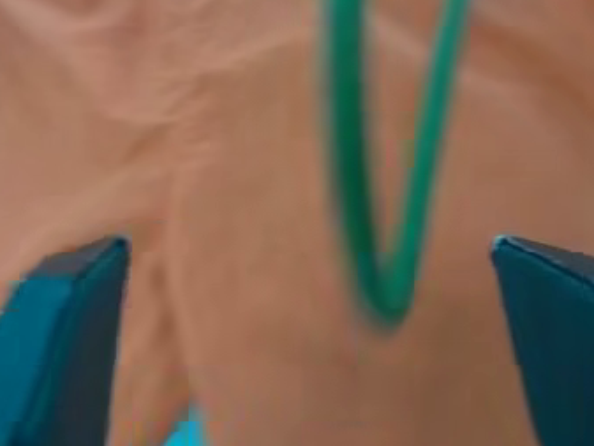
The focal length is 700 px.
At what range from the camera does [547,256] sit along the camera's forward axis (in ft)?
0.303

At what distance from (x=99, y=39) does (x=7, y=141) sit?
5.1 centimetres

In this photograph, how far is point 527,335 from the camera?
9.8cm

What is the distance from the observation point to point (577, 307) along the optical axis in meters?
0.083

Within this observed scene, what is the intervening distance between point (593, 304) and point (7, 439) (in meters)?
0.062

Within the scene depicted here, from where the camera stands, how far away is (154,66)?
0.242m

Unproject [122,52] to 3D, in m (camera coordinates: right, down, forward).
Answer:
(-0.064, -0.063, 0.252)

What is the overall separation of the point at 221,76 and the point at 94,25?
0.067 meters

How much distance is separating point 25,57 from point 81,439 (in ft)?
0.723

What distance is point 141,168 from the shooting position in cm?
22.3

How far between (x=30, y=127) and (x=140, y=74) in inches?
1.81

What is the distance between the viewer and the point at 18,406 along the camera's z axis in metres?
0.062

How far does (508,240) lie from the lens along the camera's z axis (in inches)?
4.11

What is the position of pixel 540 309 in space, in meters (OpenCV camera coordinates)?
(0.032, 0.011, 0.094)

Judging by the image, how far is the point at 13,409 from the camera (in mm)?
61

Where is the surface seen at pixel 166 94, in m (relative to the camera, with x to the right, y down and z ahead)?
(-0.044, -0.044, 0.232)

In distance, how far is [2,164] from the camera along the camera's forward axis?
244 millimetres
